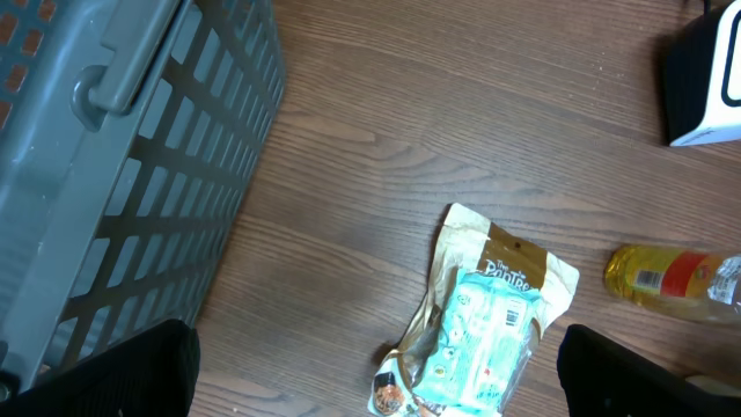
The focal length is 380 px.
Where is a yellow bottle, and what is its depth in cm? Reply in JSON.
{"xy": [677, 282], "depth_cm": 31.1}
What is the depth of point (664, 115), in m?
0.404
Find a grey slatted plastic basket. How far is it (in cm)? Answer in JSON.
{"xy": [140, 97], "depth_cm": 14.0}
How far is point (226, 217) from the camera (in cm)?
34.5
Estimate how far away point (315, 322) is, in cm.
38.8
